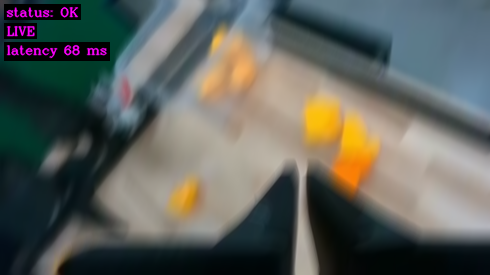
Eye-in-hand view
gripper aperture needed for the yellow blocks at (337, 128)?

61 millimeters.

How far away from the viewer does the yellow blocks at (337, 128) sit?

471 millimeters.

